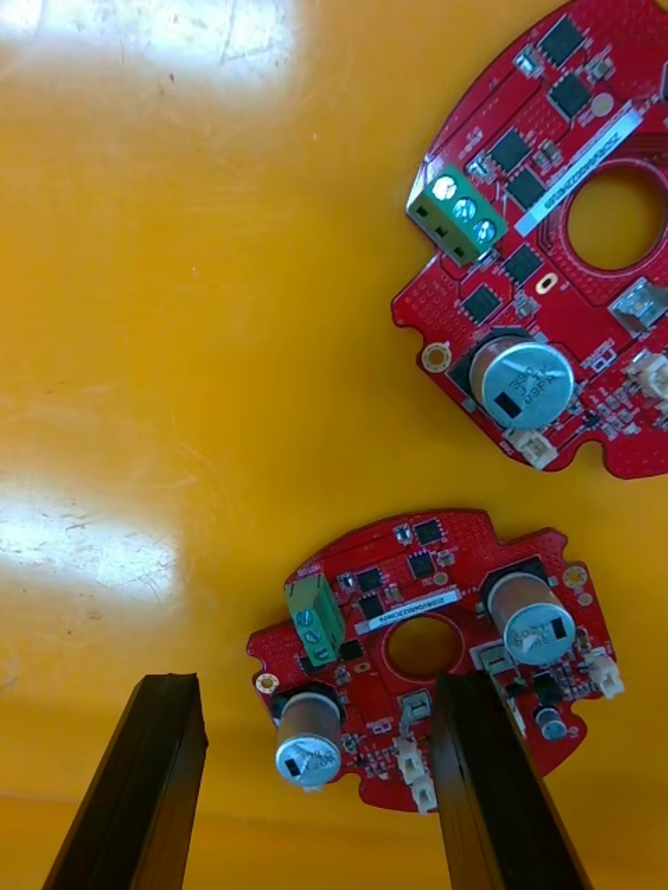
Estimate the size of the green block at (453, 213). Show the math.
Actual size ~ 1.5 cm
Edge pixels: (428, 185), (486, 250)
Size in the image = sqrt((486 - 428)**2 + (250 - 185)**2) = 87 px
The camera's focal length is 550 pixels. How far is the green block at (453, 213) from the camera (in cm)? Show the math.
Depth = focal length * actual size / size in the image = 550 * 1.5 / 87 = 9.5 cm
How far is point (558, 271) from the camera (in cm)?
10.6
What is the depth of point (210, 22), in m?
0.096
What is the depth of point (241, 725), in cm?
16.1
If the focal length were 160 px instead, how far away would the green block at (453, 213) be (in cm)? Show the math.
Depth = focal length * actual size / size in the image = 160 * 1.5 / 87 = 2.8 cm
